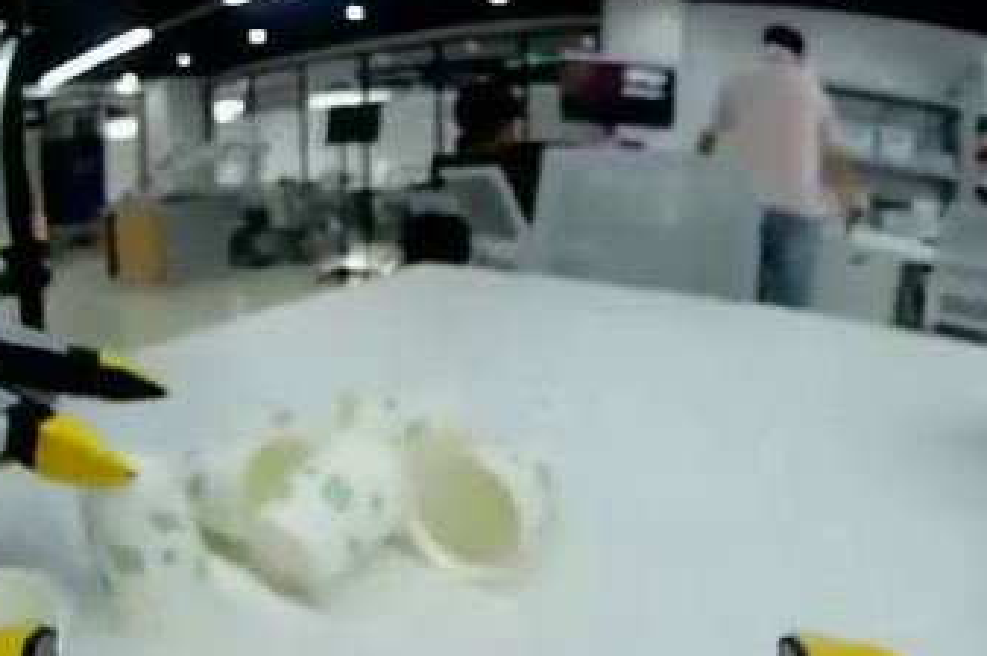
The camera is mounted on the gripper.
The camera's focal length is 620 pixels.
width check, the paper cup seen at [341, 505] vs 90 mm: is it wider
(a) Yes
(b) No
(b) No

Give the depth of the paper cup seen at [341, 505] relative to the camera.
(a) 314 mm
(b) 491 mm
(a) 314 mm

